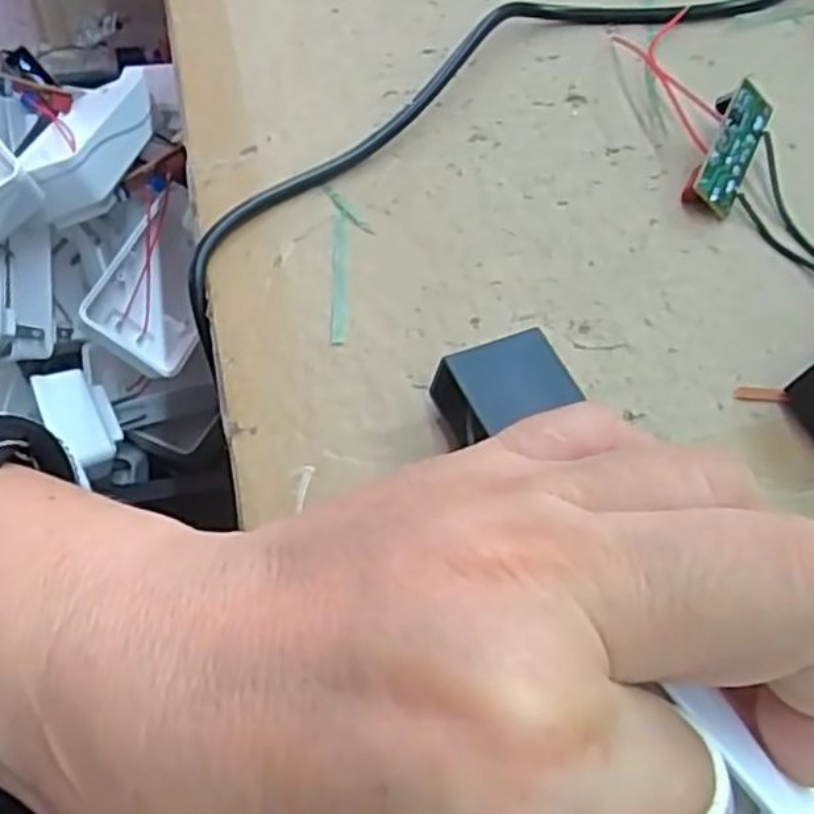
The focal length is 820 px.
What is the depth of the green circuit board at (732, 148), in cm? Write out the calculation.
Opposite edges: (759, 89), (706, 208)
Actual size ≈ 4.1 cm
Apparent size = √((759 − 706)² + (208 − 89)²) = 130 px
Distance = focal length × actual size ÷ apparent size = 820 × 4.1 ÷ 130 = 25.9 cm
